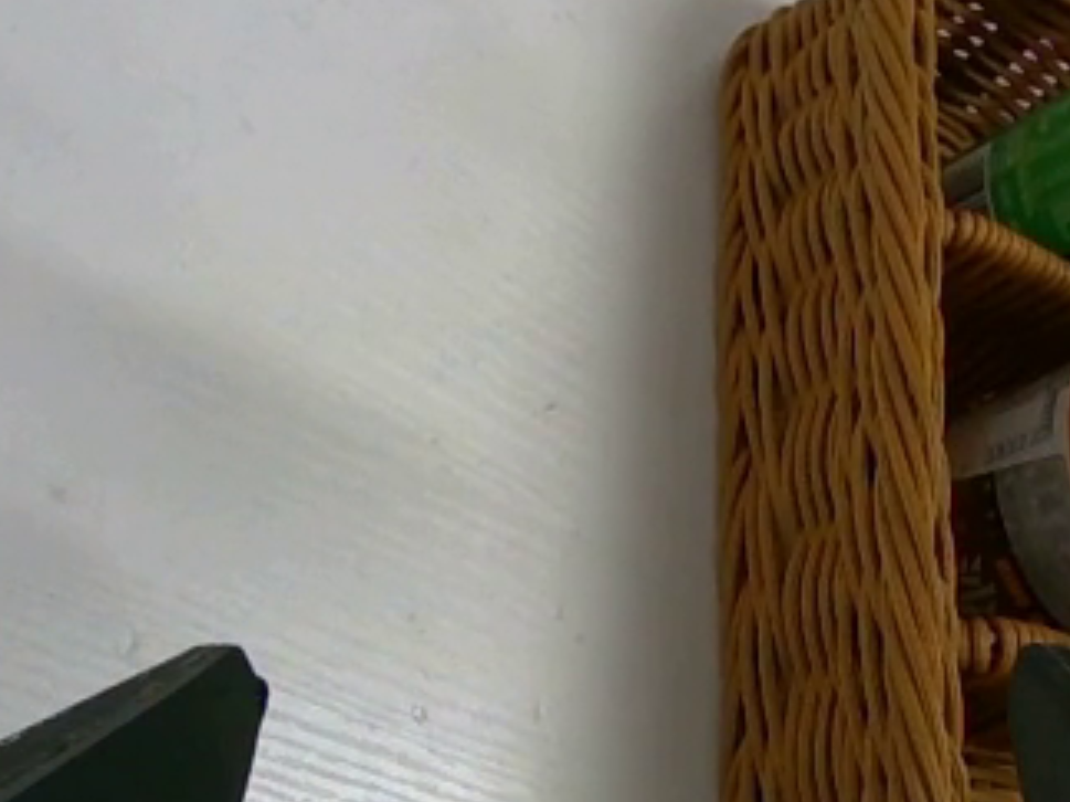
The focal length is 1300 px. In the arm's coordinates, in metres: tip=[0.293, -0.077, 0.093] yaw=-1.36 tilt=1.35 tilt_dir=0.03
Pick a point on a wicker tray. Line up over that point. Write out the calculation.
Wicker tray: at (879, 306)
Going straight down, the gripper lands at: (333, 792)
Gap right in the image ≈ 0.071 m
Gap up in the image ≈ 0.089 m
Image right, in the arm's axes = (cos(yaw), sin(yaw)) = (cos(-1.36), sin(-1.36)) = (0.209, -0.978)
Image up, in the arm's axes = (-sin(yaw), cos(yaw)) = (0.978, 0.209)
Move = gap right · image right + gap up · image up = 0.071 · (0.209, -0.978) + 0.089 · (0.978, 0.209) = (0.102, -0.051) m
Goal = tip + move = (0.293, -0.077) + (0.102, -0.051) = (0.395, -0.128) m
Length of the move = √(0.102² + (-0.051)²) = 0.114 m
Lined up before moving (within 0.02 m)? 0.114 ≥ 0.02, so no
